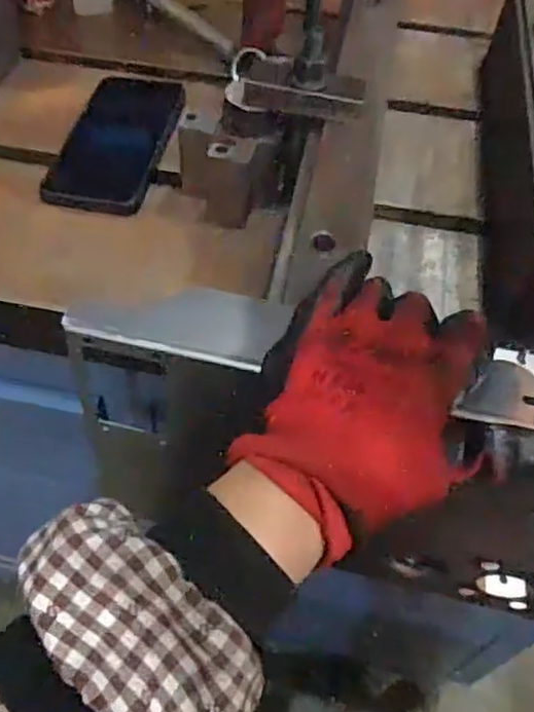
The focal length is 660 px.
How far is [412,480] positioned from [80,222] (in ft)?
1.11

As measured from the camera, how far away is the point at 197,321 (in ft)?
1.12

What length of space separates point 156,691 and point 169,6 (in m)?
0.66

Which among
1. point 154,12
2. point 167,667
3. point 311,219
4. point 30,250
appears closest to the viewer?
point 167,667

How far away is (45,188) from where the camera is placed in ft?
1.66

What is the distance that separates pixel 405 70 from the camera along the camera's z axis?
2.103 feet

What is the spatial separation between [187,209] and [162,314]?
0.561ft

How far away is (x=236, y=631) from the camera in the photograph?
0.22 metres

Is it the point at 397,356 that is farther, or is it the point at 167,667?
the point at 397,356

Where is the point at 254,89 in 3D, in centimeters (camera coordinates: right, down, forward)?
(-0.9, -18.2, 44.7)

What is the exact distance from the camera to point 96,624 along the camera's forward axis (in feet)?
0.73

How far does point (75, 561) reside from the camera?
0.22 m

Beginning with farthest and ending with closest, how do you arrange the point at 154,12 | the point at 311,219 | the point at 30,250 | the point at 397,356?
the point at 154,12
the point at 30,250
the point at 311,219
the point at 397,356

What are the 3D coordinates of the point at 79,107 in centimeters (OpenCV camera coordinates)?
(-16.6, -22.2, 57.3)

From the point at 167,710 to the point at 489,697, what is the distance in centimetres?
98.6

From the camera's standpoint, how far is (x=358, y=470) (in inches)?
10.42

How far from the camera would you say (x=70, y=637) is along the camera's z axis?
0.21m

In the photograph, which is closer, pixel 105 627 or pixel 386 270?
pixel 105 627

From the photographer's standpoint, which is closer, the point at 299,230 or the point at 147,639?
the point at 147,639

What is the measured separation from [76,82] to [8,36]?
0.07m

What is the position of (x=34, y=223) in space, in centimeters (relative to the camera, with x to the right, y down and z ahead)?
(-17.6, -10.1, 48.8)

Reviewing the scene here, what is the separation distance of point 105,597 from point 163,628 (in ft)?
0.07

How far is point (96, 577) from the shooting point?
0.22m
